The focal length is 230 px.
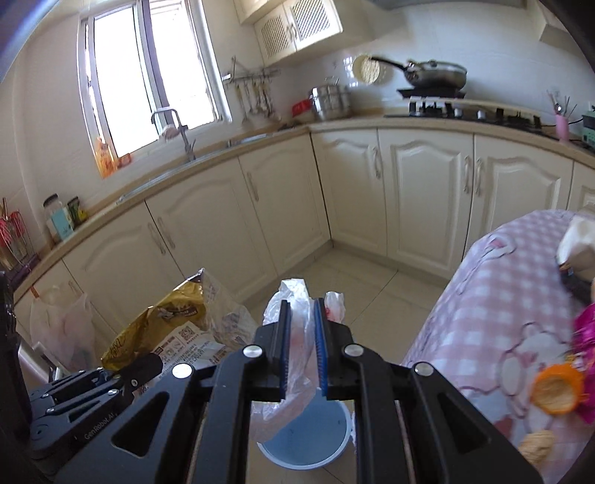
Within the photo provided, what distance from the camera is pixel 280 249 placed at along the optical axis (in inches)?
47.55

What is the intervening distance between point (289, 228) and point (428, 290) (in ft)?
2.58

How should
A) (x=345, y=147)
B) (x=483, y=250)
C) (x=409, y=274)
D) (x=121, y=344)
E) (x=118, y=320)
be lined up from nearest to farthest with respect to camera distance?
(x=121, y=344) < (x=483, y=250) < (x=118, y=320) < (x=345, y=147) < (x=409, y=274)

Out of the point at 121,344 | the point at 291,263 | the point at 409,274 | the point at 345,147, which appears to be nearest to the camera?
the point at 121,344

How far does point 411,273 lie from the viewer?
1100mm

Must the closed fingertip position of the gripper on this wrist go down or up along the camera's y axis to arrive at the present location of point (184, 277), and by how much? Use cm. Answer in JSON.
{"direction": "down", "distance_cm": 8.5}

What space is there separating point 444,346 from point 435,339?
12.0 cm

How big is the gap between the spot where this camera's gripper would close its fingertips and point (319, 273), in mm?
1197

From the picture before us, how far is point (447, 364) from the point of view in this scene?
0.384 feet

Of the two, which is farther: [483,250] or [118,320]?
[118,320]

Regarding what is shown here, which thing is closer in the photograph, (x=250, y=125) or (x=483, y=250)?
(x=483, y=250)

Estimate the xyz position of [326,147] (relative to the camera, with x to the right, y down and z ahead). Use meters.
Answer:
(0.135, -0.512, 1.078)

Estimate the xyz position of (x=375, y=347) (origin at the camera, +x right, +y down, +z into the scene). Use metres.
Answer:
(0.308, 0.400, 0.837)

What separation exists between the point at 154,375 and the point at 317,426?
68.6 cm

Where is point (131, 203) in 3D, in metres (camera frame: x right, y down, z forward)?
(-0.610, -0.166, 0.654)

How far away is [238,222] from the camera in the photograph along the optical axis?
3.240 ft

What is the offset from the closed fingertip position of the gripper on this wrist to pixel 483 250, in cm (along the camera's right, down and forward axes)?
(20.4, -3.5, 6.7)

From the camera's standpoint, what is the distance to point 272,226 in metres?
1.12

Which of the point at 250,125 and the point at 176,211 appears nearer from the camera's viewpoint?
the point at 176,211

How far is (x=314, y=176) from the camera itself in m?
1.21

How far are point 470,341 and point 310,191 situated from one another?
1166 millimetres

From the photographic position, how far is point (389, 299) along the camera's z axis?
40.54 inches

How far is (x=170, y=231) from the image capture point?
793mm

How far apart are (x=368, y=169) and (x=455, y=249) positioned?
0.53m

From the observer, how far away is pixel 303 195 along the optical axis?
1.20 meters

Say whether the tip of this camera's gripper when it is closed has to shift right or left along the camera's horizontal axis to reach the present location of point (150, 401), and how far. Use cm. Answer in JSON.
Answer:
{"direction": "left", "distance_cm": 4.6}

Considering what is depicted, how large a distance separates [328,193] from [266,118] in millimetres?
797
